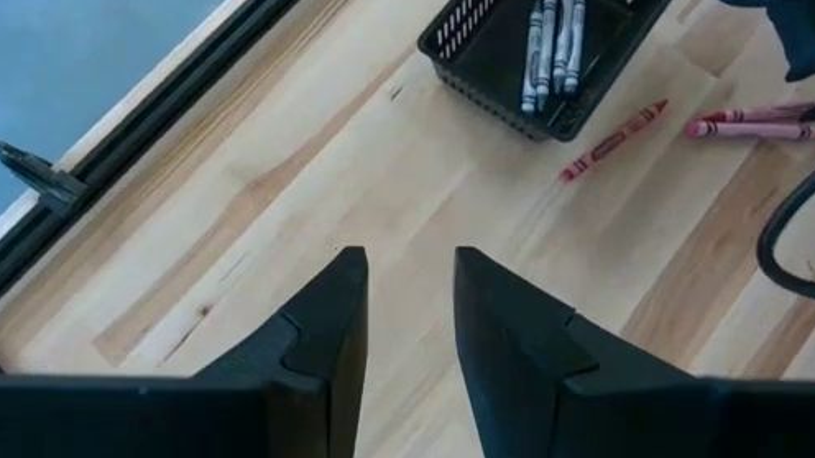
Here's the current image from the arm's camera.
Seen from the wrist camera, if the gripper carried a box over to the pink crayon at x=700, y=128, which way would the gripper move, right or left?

Right.

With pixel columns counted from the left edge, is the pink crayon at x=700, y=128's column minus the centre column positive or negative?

Positive.

